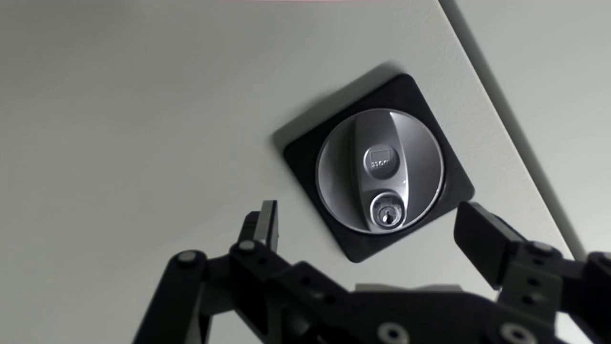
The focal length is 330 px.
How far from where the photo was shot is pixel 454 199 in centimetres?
19.4

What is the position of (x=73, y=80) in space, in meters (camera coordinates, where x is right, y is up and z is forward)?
(-0.132, 0.053, 0.190)

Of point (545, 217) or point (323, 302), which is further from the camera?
point (545, 217)

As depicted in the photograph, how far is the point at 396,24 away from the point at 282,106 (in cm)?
7.8

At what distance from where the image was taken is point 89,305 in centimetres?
21.4

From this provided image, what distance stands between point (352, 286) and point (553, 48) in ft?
0.598

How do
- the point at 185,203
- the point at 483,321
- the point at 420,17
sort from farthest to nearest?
the point at 185,203, the point at 420,17, the point at 483,321

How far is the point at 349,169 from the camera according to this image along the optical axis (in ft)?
0.631

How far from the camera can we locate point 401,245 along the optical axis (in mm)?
205

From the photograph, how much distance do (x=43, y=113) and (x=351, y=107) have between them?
18.1 centimetres

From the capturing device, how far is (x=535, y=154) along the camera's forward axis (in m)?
0.194

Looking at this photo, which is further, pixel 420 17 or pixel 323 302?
pixel 420 17

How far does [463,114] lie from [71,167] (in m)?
0.236

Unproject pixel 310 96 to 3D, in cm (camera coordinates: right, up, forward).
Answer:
(0.6, 4.4, 19.0)

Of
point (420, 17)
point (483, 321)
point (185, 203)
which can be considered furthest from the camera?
point (185, 203)

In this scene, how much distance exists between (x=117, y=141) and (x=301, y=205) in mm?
117

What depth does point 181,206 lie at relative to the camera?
202 mm

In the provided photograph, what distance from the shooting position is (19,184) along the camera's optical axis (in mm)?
200

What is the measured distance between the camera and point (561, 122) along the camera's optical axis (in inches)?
7.50

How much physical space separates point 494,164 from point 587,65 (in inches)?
2.90

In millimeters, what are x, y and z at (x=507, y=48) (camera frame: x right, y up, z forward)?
(117, 69, 184)

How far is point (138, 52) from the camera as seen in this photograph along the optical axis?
187 millimetres

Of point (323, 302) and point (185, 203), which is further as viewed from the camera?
point (185, 203)
